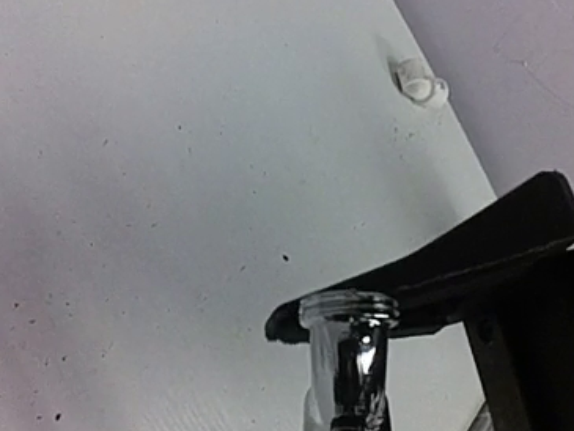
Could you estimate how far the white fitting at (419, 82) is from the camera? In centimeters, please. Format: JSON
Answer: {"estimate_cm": 59.5}
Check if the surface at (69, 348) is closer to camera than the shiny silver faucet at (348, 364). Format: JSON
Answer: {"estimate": false}
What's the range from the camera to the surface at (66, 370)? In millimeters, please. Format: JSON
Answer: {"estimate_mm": 278}
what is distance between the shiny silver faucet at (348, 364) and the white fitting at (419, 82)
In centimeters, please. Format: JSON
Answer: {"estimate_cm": 54.6}
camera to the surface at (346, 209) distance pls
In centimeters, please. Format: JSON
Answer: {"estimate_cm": 47.6}
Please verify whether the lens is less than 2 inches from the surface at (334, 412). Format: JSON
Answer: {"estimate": false}
